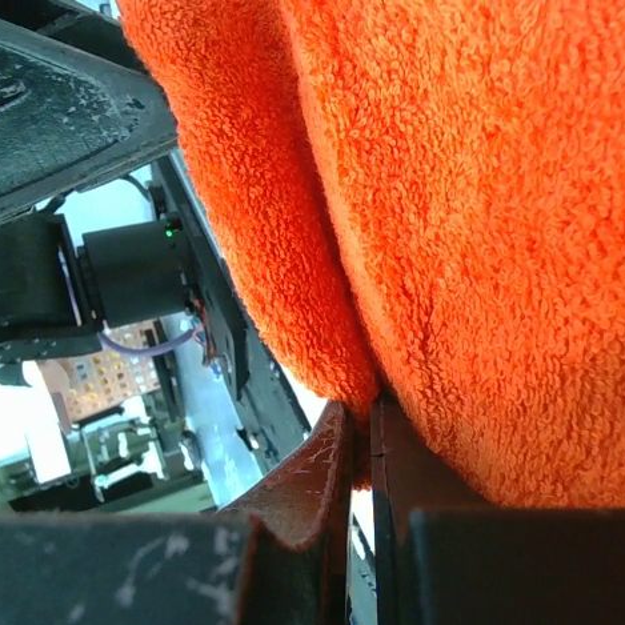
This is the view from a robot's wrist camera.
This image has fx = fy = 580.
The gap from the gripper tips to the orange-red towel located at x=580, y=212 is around 3 inches.
